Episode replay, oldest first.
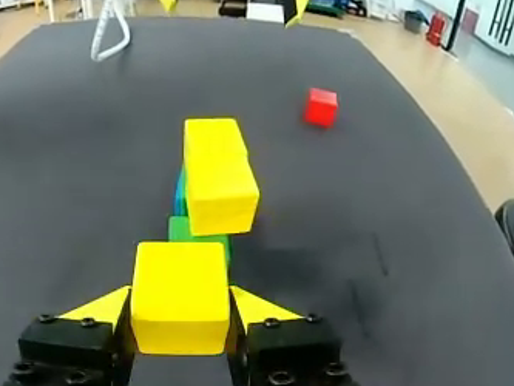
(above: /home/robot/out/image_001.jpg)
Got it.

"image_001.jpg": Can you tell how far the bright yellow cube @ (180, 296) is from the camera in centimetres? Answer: 8.8
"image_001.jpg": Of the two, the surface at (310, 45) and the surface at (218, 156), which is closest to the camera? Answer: surface at (218, 156)
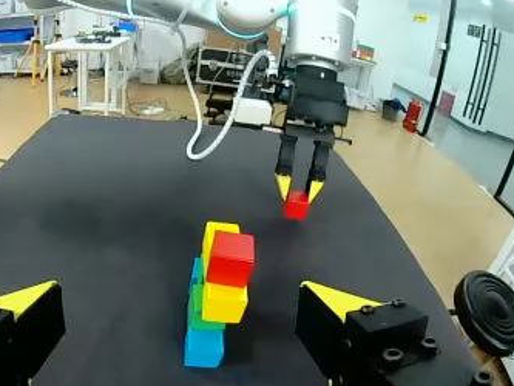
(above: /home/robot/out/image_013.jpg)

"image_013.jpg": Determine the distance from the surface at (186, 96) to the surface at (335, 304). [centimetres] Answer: 379.0
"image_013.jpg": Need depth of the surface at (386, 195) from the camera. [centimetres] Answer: 239.0
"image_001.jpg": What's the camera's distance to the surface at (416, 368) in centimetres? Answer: 18.2
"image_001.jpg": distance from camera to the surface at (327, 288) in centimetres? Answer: 21.9
